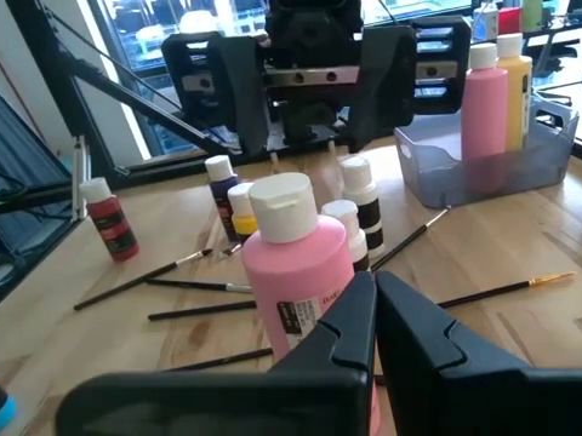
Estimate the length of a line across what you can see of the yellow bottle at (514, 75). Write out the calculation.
True size ≈ 12.9 cm
Opposite edges: (514, 34), (514, 149)
Size in the image = 149 − 34 = 115 px
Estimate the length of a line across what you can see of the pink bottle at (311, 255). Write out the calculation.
True size ≈ 4.5 cm
Opposite edges: (247, 276), (346, 244)
Size in the image = √((346 − 247)² + (276 − 244)²) = 104 px
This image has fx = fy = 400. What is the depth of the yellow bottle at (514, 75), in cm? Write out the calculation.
Distance = focal length × true size / size in the image = 400 × 12.9 / 115 = 44.9 cm
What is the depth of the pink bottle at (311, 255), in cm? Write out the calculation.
Distance = focal length × true size / size in the image = 400 × 4.5 / 104 = 17.3 cm
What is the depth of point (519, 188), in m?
0.466
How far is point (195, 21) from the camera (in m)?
3.329
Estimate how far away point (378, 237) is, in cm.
39.1
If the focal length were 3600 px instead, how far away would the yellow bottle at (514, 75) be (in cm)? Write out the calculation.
Distance = focal length × true size / size in the image = 3600 × 12.9 / 115 = 403.8 cm
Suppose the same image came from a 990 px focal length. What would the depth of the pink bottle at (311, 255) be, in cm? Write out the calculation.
Distance = focal length × true size / size in the image = 990 × 4.5 / 104 = 42.8 cm
